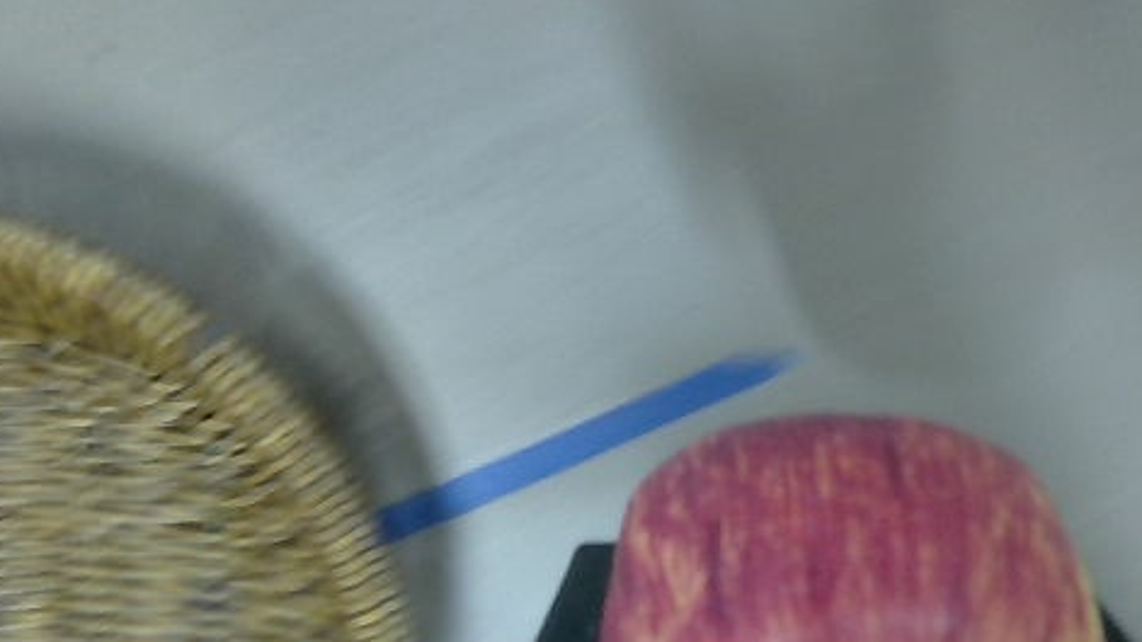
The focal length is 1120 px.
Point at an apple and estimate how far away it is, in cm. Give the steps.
Position in the image: (854, 635)
Edges: (602, 620), (1099, 620)
Apparent size = 1099 - 602 = 497 px
Actual size ≈ 5.2 cm
Depth = focal length * actual size / apparent size = 1120 * 5.2 / 497 = 11.7 cm
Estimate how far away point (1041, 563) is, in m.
0.12
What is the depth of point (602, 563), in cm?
14.4
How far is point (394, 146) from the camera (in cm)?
28.1
